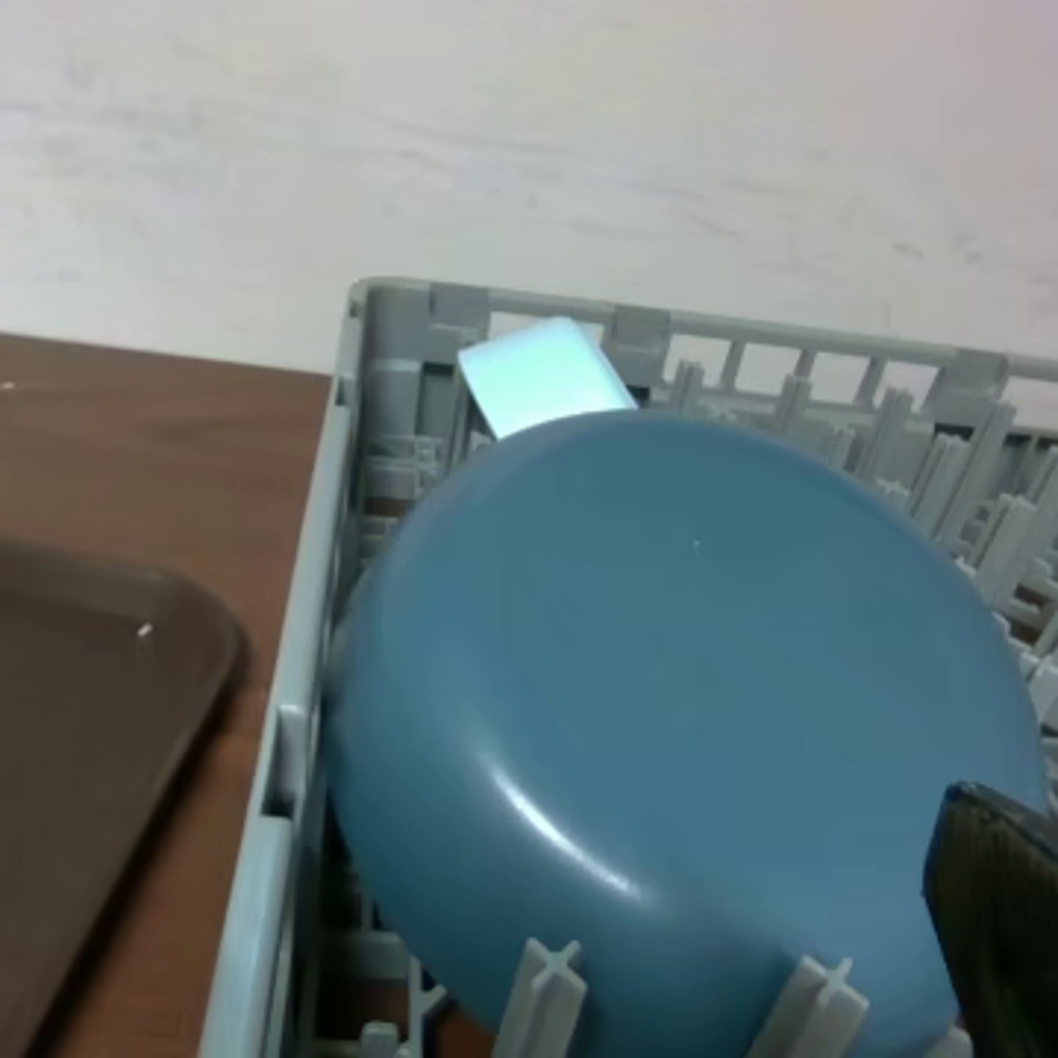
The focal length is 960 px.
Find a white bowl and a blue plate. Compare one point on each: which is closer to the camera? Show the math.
White bowl: at (539, 374), depth ≈ 34.1 cm
Blue plate: at (692, 733), depth ≈ 20.8 cm
Comparison: 20.8 < 34.1
Closer to the camera: blue plate
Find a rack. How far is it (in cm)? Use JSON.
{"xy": [392, 318], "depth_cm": 48.3}
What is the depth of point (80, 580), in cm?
39.0
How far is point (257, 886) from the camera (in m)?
0.168
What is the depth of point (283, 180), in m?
0.554
